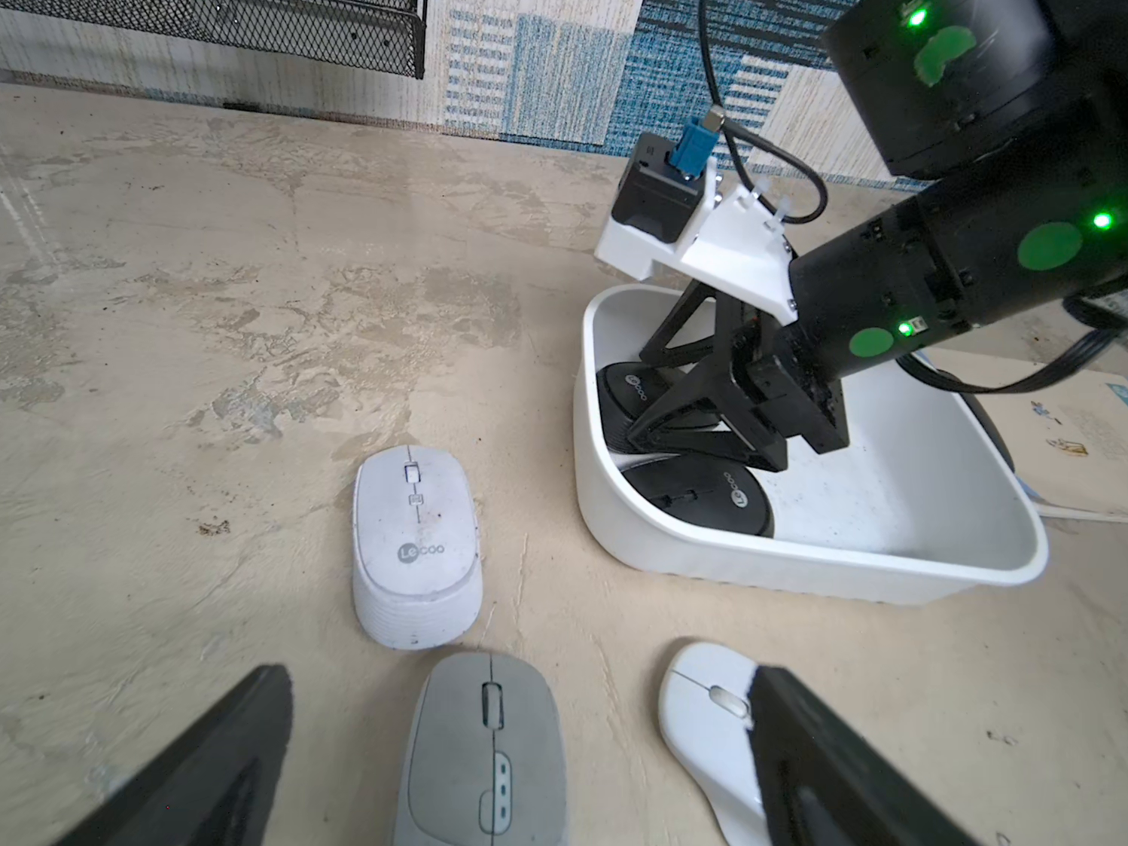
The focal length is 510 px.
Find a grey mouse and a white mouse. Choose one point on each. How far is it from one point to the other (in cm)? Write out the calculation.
Grey mouse: pixel (486, 777), depth ≈ 17.2 cm
White mouse: pixel (416, 525), depth ≈ 22.7 cm
Gap in the image plane ≈ 7.7 cm
Depth gap = 22.7 - 17.2 = 5.5 cm
Distance = sqrt(gap in the image plane^2 + depth gap^2) = sqrt(7.7^2 + 5.5^2) = 9.5 cm
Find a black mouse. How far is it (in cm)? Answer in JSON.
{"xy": [707, 490], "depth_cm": 26.4}
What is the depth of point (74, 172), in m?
0.375
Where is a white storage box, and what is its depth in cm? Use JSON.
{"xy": [907, 519], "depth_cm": 31.9}
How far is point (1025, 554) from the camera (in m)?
0.248
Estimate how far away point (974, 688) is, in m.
0.261
